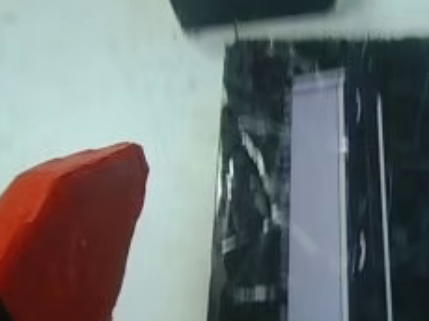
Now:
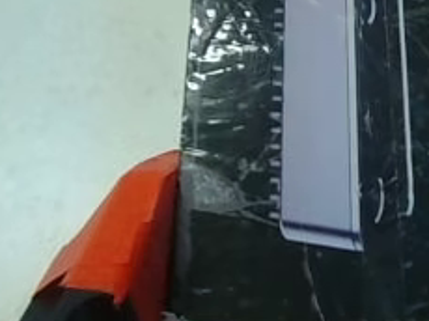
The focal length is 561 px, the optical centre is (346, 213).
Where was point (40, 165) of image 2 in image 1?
out of view
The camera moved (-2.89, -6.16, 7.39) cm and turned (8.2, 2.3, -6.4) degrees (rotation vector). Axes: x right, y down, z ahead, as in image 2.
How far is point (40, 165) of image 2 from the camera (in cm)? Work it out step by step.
In image 1: out of view, so can't triangulate
Estimated depth ≈ 12.6 cm
